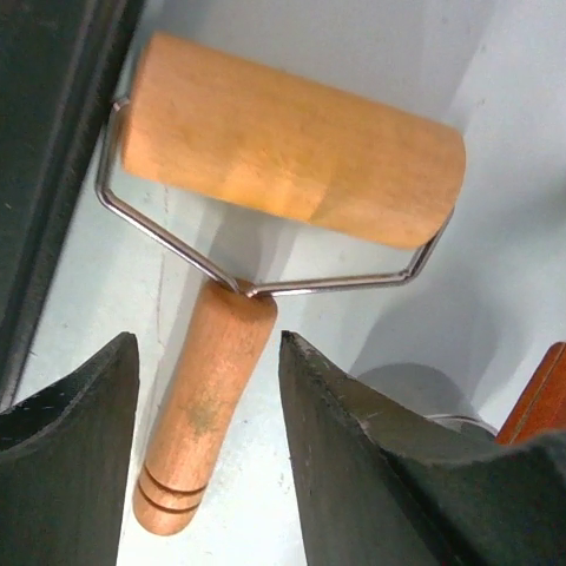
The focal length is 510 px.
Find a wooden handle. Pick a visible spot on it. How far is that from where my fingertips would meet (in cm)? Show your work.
Where the fingertips would meet: pixel (208, 343), depth ≈ 14.9 cm
Wooden handle: pixel (232, 323), depth ≈ 17.1 cm
Ahead = object depth - fingertip depth = 17.1 - 14.9 = 2.2 cm
Right of the fingertips ≈ 0.8 cm
Down from the fingertips ≈ -0.4 cm
Straight-line distance = sqrt(ahead^2 + right^2 + down^2) = sqrt(2.2^2 + 0.8^2 + (-0.4)^2) = 2.4 cm
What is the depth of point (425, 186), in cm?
14.3
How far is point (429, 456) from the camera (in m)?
0.063
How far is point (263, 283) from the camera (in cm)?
18.9
